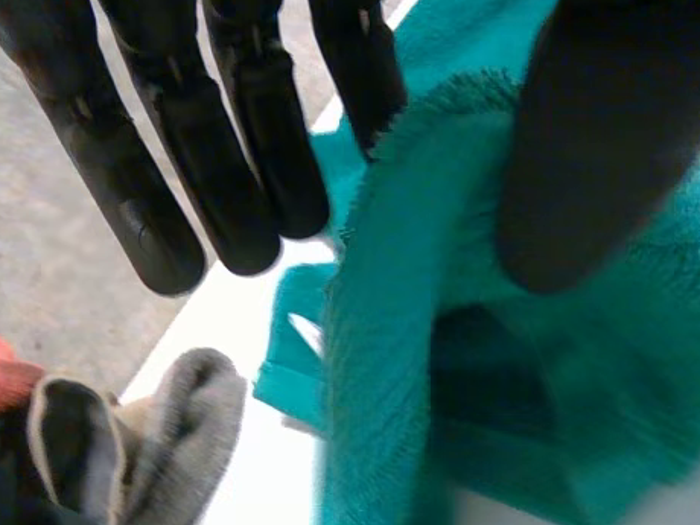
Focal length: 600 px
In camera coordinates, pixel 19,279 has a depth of 23.3in.
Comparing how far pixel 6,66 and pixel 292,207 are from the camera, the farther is pixel 6,66.
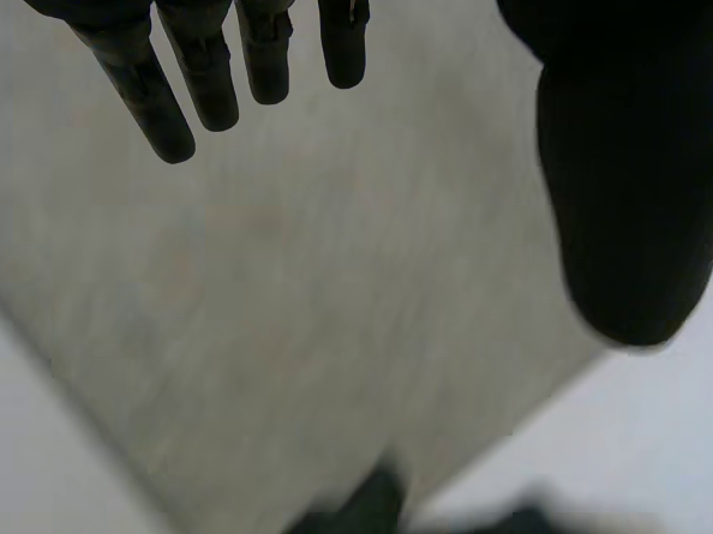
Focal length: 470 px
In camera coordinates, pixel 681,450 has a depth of 16.3in.
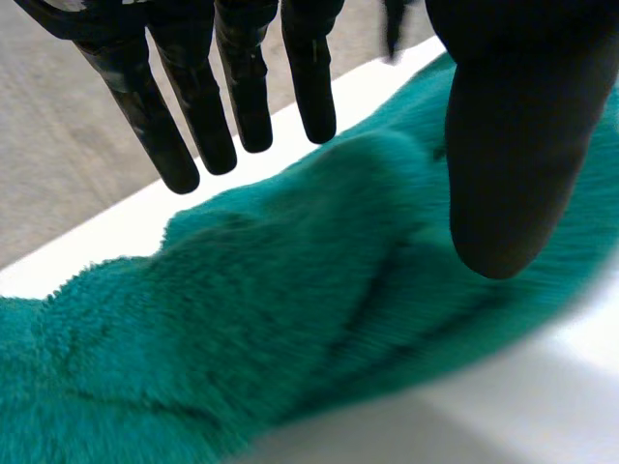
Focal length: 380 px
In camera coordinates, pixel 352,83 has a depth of 26.4in.
